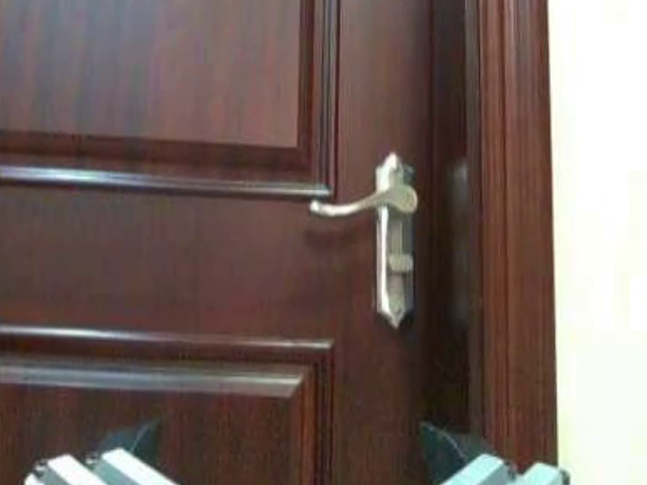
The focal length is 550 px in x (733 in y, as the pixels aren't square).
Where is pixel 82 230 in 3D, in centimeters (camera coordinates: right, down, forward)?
(-26.9, -1.0, 58.1)

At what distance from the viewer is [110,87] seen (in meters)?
0.61

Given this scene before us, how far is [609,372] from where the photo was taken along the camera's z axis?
0.55 metres

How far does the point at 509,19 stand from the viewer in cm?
56.4

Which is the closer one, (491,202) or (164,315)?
(491,202)

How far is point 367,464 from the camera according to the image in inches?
23.76

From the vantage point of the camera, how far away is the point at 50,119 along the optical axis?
590 mm

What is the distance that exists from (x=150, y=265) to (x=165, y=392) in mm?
106

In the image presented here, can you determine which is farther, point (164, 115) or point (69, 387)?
point (164, 115)

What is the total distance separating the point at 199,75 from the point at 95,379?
284 millimetres

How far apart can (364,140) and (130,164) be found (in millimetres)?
270

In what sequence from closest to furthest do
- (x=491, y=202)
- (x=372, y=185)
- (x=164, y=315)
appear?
(x=491, y=202) → (x=164, y=315) → (x=372, y=185)

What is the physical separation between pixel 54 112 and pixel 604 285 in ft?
1.96

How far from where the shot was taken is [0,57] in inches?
23.15

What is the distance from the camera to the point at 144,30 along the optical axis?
0.62 m

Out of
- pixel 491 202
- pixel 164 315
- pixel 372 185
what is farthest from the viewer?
pixel 372 185

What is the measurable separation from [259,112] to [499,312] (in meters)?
0.31

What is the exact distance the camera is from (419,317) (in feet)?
2.06

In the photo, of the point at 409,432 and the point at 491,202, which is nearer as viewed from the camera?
the point at 491,202

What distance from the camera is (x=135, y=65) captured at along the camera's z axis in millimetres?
613

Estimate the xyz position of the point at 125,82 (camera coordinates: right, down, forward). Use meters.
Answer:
(-0.228, -0.139, 0.609)

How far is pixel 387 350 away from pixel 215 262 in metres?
0.21

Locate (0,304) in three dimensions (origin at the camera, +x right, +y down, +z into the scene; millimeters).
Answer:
(-353, 50, 558)
